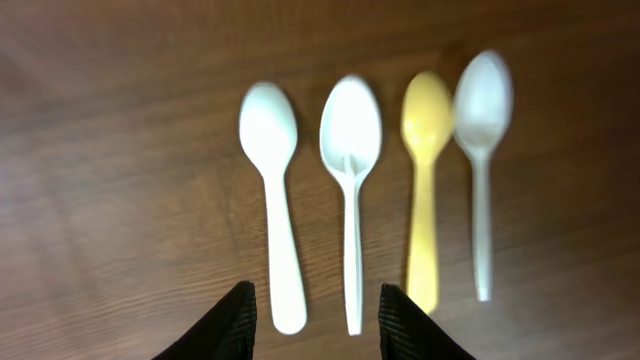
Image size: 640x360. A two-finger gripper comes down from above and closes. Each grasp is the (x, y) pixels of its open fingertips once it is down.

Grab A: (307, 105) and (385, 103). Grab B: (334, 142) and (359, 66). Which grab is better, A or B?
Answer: A

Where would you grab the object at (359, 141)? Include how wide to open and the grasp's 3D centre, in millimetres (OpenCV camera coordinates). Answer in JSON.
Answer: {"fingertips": [[308, 145], [387, 148]], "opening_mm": 50, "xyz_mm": [20, -20, 204]}

